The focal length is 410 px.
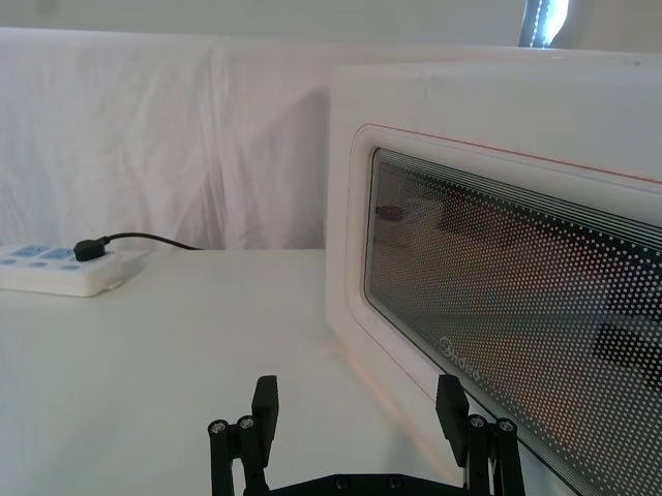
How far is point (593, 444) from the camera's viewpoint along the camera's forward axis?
17.3 centimetres

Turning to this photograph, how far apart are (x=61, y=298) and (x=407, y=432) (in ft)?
1.38

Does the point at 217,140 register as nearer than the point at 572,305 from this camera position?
No

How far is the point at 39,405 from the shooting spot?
12.49 inches

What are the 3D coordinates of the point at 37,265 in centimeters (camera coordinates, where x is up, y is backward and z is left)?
(-2.0, -49.0, 35.8)

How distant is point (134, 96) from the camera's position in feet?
1.93

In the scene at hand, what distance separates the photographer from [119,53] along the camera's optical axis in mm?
569

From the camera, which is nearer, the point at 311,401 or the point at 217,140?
the point at 311,401

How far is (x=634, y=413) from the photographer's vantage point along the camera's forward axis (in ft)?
0.52

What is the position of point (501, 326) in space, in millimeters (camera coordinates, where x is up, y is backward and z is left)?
(-40, -212, -86)

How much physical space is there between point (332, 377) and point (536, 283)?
213 mm

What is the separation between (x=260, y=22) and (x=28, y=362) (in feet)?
2.28

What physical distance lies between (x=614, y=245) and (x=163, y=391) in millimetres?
329

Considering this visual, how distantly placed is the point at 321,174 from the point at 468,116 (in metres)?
0.46

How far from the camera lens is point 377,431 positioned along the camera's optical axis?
29.8cm

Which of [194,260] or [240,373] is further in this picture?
[194,260]

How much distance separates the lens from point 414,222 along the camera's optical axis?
26.7cm

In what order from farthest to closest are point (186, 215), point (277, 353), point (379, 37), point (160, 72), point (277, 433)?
point (379, 37) > point (186, 215) > point (160, 72) > point (277, 353) > point (277, 433)

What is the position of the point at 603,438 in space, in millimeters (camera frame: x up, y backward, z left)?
(-79, -168, -111)

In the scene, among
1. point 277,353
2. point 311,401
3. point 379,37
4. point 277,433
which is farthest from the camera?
point 379,37

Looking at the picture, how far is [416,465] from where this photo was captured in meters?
0.27

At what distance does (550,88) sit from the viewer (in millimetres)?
165

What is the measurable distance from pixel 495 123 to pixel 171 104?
1.762 ft
